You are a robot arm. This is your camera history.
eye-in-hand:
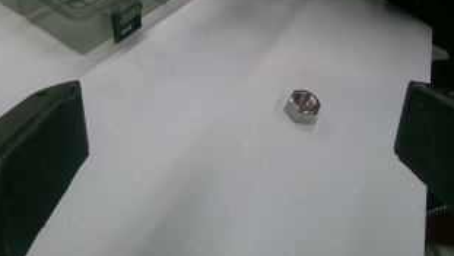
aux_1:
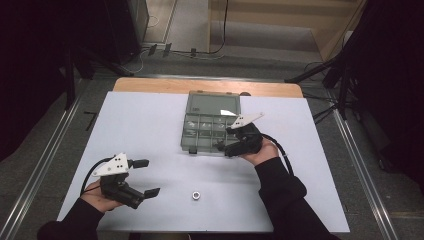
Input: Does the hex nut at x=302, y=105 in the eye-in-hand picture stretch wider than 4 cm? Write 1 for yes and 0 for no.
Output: 0
